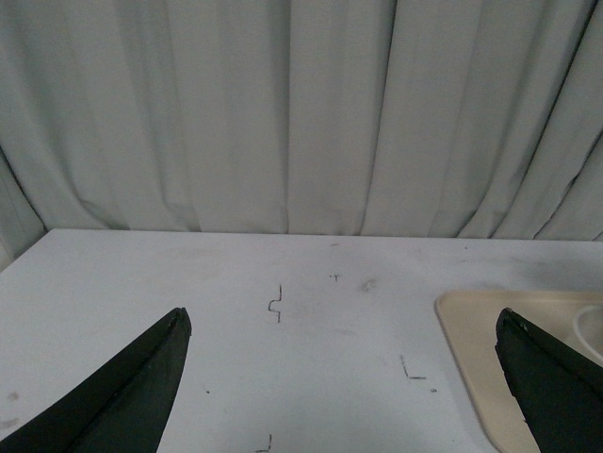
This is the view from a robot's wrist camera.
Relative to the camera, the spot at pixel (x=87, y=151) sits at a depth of 0.518 m.
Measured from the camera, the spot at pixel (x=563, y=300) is 0.484 m away.
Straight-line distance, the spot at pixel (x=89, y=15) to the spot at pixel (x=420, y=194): 0.467 m.
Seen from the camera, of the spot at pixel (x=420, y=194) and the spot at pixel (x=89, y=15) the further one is the spot at pixel (x=420, y=194).
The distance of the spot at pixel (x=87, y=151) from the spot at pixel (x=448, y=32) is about 0.486 m.
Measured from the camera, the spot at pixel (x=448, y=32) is 0.419 m away.
